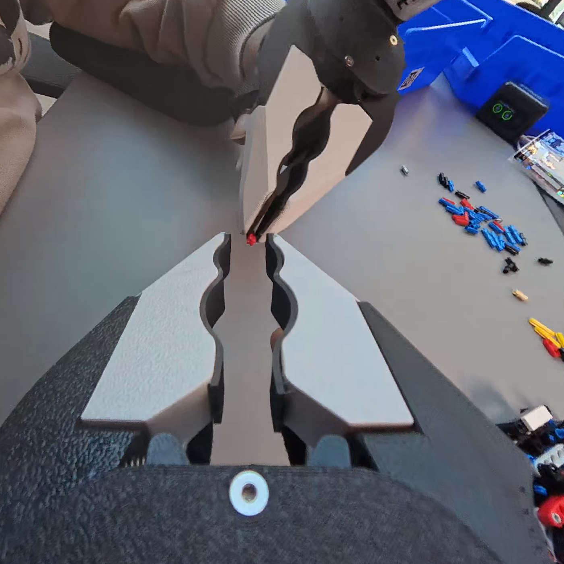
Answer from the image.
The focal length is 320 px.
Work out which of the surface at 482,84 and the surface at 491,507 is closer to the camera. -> surface at 491,507
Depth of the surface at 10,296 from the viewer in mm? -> 164
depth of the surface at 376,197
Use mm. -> 338
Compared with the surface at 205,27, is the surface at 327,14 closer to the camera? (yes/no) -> yes
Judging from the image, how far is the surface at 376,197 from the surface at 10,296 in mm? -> 313
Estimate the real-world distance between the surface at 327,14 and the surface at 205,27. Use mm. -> 119
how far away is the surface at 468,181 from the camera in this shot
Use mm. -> 426
